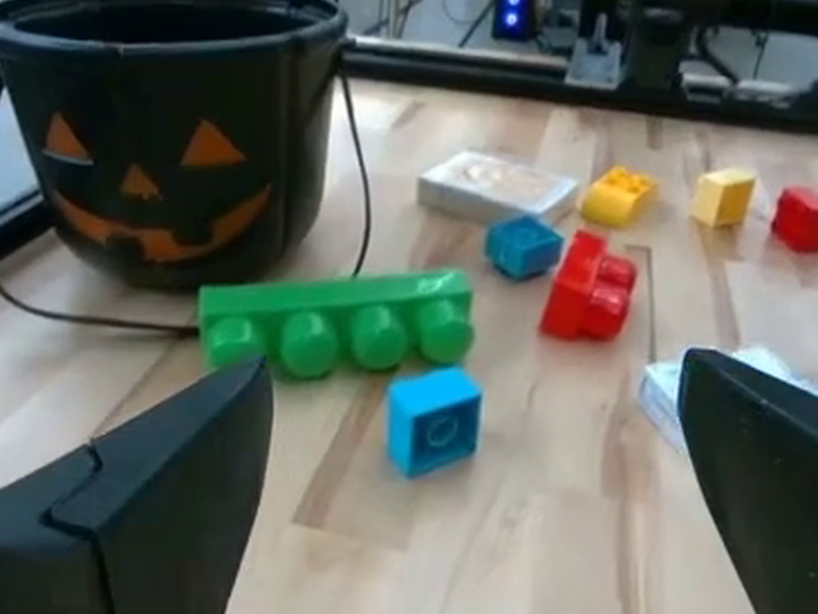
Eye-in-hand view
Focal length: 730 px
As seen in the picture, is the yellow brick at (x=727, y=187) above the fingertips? Yes.
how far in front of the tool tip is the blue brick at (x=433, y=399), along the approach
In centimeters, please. Approx. 15.0 centimeters.
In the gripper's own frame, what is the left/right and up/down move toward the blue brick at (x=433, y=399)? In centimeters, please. 0.4 centimeters left and 9.5 centimeters down.
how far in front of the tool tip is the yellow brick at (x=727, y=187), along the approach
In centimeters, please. Approx. 37.7 centimeters.
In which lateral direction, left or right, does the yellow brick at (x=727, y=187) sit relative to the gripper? Right.
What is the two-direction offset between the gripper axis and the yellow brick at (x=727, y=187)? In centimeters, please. 19.7 centimeters right and 6.9 centimeters down.
